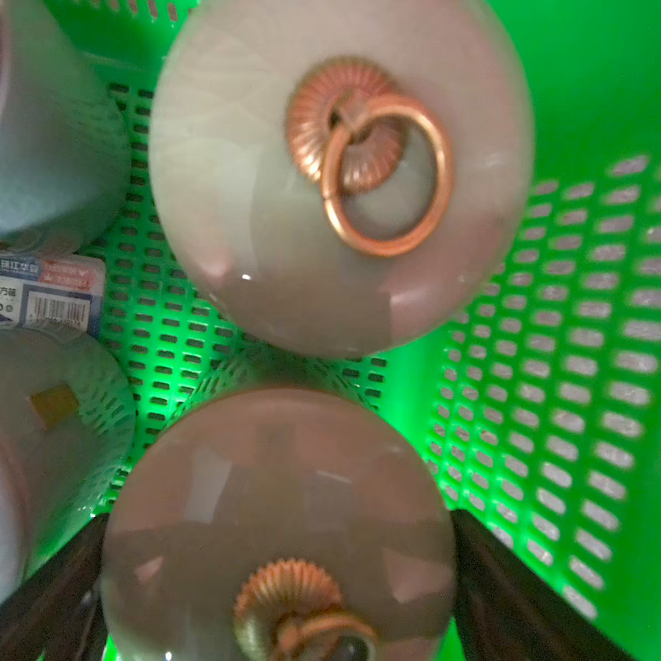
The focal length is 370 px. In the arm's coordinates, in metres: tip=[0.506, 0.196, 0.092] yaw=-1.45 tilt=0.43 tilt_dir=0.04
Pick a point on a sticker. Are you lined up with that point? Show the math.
Sticker: at (32, 292)
Going straight down, the gripper lands at: (278, 535)
Error right in the picture ≈ -0.104 m
Error up in the picture ≈ 0.060 m
Picture right, in the arm's axes = (cos(yaw), sin(yaw)) = (cos(-1.45), sin(-1.45)) = (0.121, -0.993)
Picture up, in the arm's axes = (-sin(yaw), cos(yaw)) = (0.993, 0.121)
Move = error right * picture right + error up * picture up = -0.104 * (0.121, -0.993) + 0.060 * (0.993, 0.121) = (0.047, 0.111) m
Goal = tip + move = (0.506, 0.196) + (0.047, 0.111) = (0.553, 0.307) m
Distance to move = sqrt(0.047^2 + 0.111^2) = 0.121 m
Lined up (within 0.02 m)? 0.121 >= 0.02, so no
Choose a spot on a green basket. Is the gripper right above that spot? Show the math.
Green basket: at (594, 409)
Going straight down, the gripper lands at: (278, 535)
Error right in the picture ≈ 0.082 m
Error up in the picture ≈ 0.030 m
Picture right, in the arm's axes = (cos(yaw), sin(yaw)) = (cos(-1.45), sin(-1.45)) = (0.121, -0.993)
Picture up, in the arm's axes = (-sin(yaw), cos(yaw)) = (0.993, 0.121)
Move = error right * picture right + error up * picture up = 0.082 * (0.121, -0.993) + 0.030 * (0.993, 0.121) = (0.040, -0.078) m
Goal = tip + move = (0.506, 0.196) + (0.040, -0.078) = (0.546, 0.118) m
Distance to move = sqrt(0.040^2 + (-0.078)^2) = 0.088 m
Lined up (within 0.02 m)? 0.088 >= 0.02, so no
